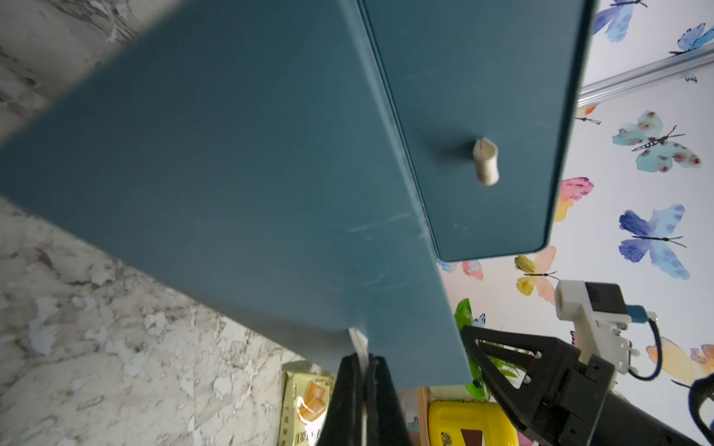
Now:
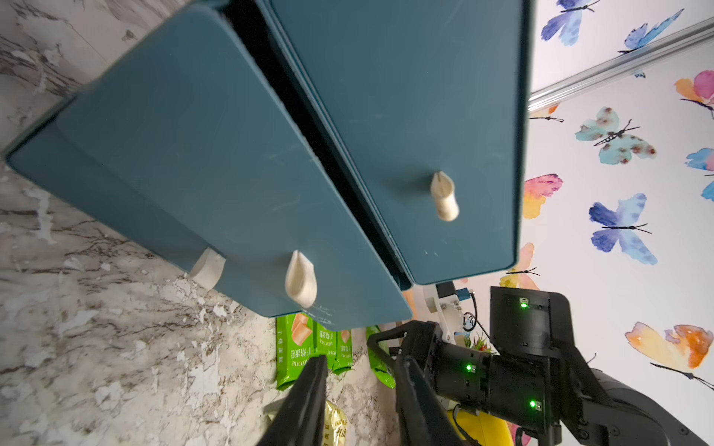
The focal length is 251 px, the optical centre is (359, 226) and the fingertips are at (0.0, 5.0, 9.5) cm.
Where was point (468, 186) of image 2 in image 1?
[511, 154]
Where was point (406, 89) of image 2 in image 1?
[461, 47]
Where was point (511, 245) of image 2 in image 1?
[543, 226]
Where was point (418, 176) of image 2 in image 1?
[459, 142]
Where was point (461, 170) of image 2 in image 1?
[505, 136]
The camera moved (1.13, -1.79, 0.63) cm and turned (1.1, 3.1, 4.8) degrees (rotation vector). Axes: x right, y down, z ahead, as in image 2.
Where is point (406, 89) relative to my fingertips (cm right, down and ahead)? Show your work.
Same point in image 1: (461, 47)
Lens distortion: small, but non-square pixels can throw off triangulation
Depth ≈ 9.0 cm
Right of the camera ≈ 1.7 cm
Down from the camera ≈ -4.7 cm
Offset = (right, down, depth) - fingertips = (1.7, -4.7, 9.0) - (0.0, 5.0, 9.5) = (1.7, -9.7, -0.5) cm
Is that point where the fingertips would close? no
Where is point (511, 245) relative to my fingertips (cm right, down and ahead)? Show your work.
Same point in image 1: (543, 226)
Lens distortion: small
Corrected for the turn = (543, 226) rotated by (-1.1, -3.1, -4.8) degrees = (522, 216)
Shift in y = 216 - 245 = -29 px
Pixels from centre = 216 - 226 = -10 px
Depth = (focal length × move down - pixels from centre × move ahead) / shift = (251 × (-1.79) - (-10) × 0.63) / (-29) = (-449.29 - (-6.3)) / (-29) = -442.99 / (-29) = 15.3 cm
Right of the camera ≈ 9.3 cm
Down from the camera ≈ 1.0 cm
Offset = (right, down, depth) - fingertips = (9.3, 1.0, 15.3) - (0.0, 5.0, 9.5) = (9.3, -4.0, 5.8) cm
Is that point where the fingertips would close? no
